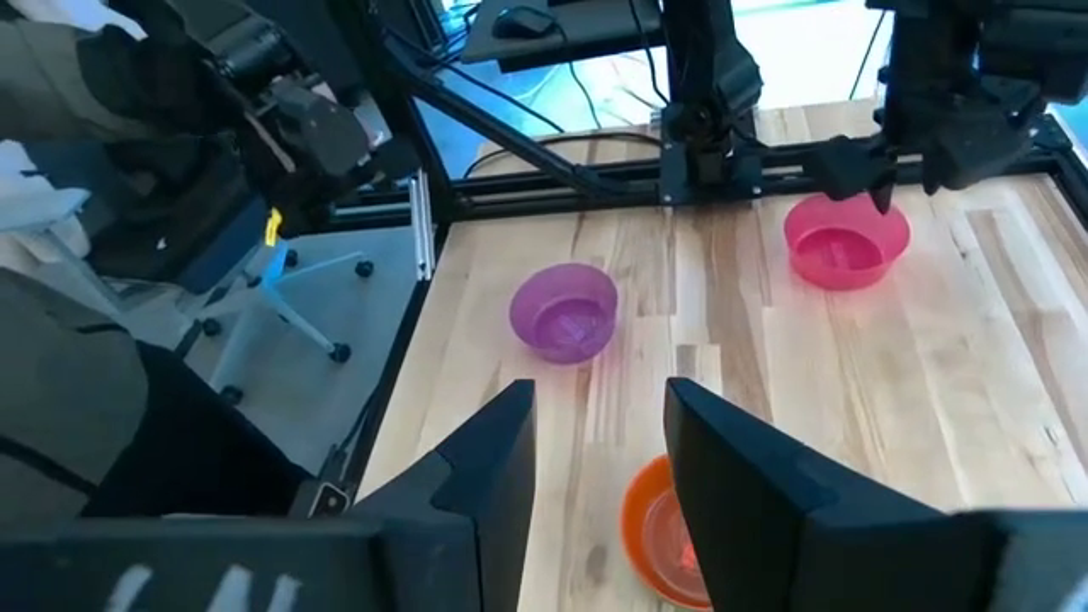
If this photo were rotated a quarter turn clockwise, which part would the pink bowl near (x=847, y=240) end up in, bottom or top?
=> bottom
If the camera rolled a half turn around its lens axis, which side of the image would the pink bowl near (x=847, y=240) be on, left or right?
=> left
